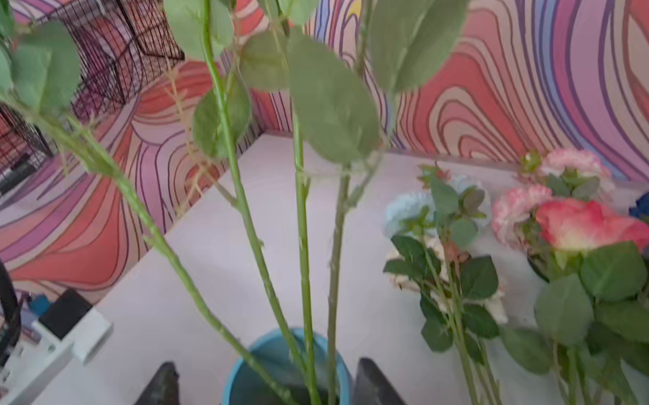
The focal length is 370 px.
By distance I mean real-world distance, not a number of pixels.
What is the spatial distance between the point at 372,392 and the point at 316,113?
3.72 inches

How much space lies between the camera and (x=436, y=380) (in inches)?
16.32

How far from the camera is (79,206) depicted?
1.925 feet

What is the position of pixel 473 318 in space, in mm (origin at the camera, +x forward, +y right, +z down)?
(415, 145, 107)

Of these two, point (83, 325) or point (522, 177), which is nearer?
point (83, 325)

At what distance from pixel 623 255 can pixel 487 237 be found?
0.459ft

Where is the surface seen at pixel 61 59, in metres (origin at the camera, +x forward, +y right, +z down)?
(0.160, -0.131, -0.066)

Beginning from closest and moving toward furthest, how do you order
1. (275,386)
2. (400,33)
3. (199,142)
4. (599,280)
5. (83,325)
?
(400,33) < (199,142) < (275,386) < (83,325) < (599,280)

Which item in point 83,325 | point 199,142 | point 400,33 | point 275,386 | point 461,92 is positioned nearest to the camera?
point 400,33

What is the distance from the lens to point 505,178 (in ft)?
1.97

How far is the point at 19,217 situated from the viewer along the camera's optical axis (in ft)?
1.69

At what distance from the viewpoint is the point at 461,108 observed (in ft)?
2.04

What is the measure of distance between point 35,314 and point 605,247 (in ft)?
1.67

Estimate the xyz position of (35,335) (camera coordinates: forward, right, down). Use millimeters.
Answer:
(252, -216, 93)

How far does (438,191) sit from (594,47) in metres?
0.25

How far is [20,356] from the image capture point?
0.24m

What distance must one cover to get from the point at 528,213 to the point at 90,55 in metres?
0.65

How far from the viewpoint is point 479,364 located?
1.341ft

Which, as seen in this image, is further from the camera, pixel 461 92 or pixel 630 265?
pixel 461 92

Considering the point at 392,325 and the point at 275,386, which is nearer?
the point at 275,386

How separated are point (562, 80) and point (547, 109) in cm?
4.2

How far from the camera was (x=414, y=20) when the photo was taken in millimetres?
148

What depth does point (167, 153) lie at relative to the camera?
71.2cm
